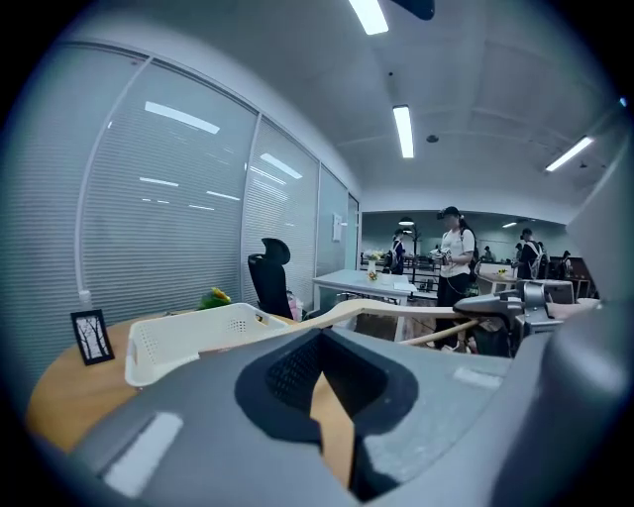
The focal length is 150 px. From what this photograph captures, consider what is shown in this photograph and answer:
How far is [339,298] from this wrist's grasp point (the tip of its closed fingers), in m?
2.727

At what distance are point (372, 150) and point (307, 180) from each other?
7.364 feet

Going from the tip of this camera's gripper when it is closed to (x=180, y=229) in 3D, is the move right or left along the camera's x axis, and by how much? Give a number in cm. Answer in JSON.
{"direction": "left", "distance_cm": 82.8}

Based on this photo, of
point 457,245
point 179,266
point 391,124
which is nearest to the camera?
point 179,266

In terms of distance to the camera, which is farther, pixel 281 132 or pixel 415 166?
pixel 415 166

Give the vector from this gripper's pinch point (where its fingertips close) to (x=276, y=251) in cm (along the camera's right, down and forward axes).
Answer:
(-27.3, -7.8, 82.9)

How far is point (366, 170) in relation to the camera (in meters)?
3.438

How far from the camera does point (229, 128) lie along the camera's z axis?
0.833 metres

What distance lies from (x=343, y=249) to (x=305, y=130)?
2.005 metres

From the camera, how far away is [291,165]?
1.468 meters

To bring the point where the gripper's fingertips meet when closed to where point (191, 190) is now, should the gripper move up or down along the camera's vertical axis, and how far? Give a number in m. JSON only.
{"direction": "up", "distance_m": 0.455}

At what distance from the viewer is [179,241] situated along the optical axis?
70.0 centimetres

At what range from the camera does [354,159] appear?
306.2 centimetres

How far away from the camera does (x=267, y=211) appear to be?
49.51 inches

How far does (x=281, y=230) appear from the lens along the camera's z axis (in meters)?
1.421

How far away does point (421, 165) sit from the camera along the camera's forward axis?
2.768m

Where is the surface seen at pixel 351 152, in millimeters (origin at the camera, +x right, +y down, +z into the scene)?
(726, -2268, 2859)

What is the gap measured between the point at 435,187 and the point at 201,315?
4.138m

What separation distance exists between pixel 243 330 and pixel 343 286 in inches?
41.91

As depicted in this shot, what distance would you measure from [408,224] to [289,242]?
4.134 meters

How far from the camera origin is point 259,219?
3.890 feet

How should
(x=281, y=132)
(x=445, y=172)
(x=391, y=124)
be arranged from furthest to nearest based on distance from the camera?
(x=445, y=172)
(x=391, y=124)
(x=281, y=132)

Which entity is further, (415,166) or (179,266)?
(415,166)

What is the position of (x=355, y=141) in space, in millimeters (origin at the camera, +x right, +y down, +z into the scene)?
(631, -1947, 2144)

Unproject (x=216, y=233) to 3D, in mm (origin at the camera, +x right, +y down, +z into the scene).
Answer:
(-693, -148, 898)

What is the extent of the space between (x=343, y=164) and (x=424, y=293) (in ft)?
11.068

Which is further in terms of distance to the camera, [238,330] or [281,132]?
[281,132]
